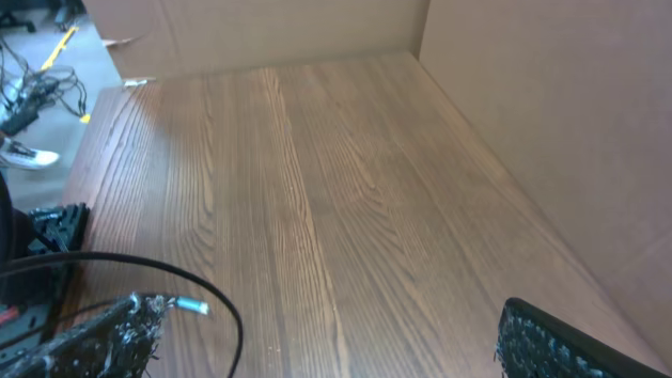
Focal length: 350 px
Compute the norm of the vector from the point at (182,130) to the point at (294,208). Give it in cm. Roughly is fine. approx. 33 centimeters
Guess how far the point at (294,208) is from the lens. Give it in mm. approx. 591 millimeters
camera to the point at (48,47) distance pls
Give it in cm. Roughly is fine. approx. 282 centimeters
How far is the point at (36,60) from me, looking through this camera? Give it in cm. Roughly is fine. approx. 268 centimeters
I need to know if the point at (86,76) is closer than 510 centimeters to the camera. yes
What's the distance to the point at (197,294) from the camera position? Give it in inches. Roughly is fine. approx. 19 inches
